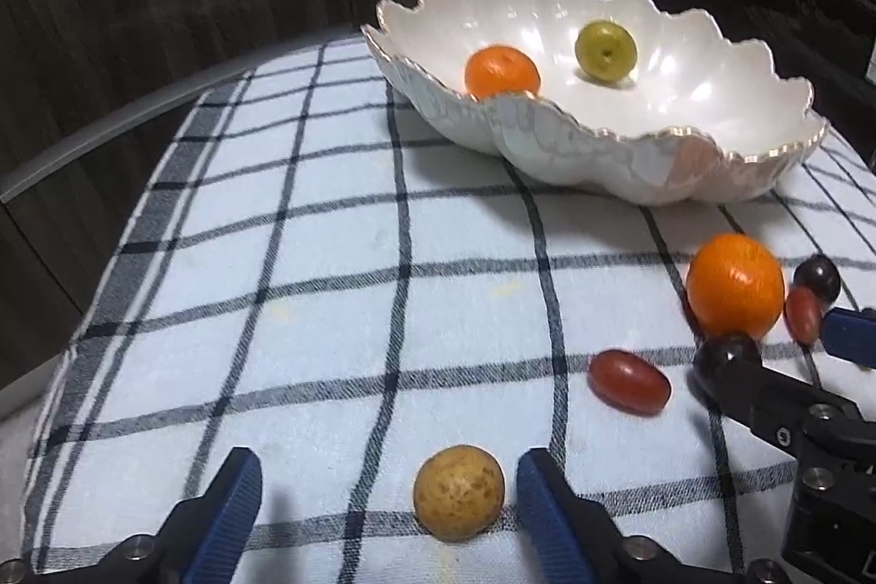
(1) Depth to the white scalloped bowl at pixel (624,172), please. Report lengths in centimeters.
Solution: 16.5cm.
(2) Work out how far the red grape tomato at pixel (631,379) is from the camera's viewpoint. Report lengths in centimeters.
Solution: 14.0cm.
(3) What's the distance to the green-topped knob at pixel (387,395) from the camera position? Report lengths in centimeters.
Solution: Green-topped knob not visible.
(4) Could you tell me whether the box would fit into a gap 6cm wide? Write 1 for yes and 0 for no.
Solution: Not in view.
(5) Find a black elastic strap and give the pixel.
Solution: No black elastic strap visible.
